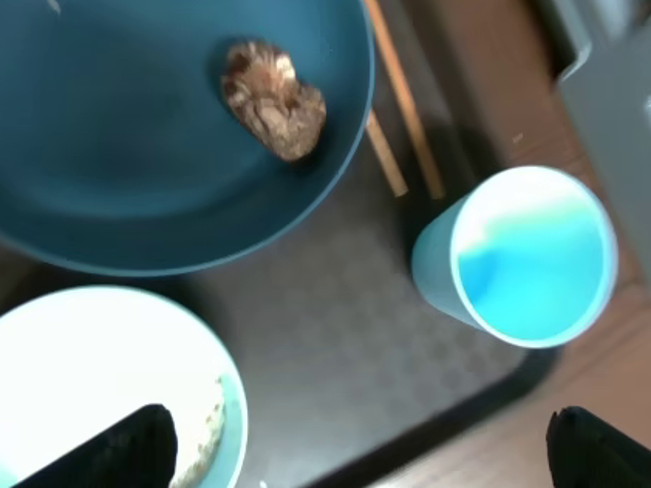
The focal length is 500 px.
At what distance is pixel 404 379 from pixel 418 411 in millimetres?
20

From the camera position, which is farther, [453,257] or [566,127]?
[566,127]

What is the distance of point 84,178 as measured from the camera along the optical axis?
0.26m

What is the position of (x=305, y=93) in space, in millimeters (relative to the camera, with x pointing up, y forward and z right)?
(76, 257, -9)

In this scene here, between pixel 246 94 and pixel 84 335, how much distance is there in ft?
0.44

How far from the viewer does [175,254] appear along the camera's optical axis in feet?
0.75

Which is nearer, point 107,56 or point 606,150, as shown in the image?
point 107,56

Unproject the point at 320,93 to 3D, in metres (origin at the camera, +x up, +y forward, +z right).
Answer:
(0.078, 0.265, -0.002)

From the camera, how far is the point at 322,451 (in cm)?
26.5

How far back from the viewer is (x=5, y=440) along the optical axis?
225 mm

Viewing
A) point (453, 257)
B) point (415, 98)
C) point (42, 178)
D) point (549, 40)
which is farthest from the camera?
point (549, 40)

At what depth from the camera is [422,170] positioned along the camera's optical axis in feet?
0.94

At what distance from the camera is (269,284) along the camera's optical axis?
269 millimetres

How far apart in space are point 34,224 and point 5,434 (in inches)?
3.61

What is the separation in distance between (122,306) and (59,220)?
2.18 inches

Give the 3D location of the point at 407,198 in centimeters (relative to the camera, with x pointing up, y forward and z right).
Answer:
(2.6, 28.5, 4.7)

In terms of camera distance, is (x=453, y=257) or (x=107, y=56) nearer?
(x=453, y=257)

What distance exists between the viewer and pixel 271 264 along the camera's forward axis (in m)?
0.27

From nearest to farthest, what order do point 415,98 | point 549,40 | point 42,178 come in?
point 42,178, point 415,98, point 549,40

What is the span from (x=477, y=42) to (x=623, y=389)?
238mm

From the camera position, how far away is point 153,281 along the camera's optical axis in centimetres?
26.1

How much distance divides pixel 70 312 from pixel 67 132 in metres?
0.10

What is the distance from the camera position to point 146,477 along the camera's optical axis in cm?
8.4
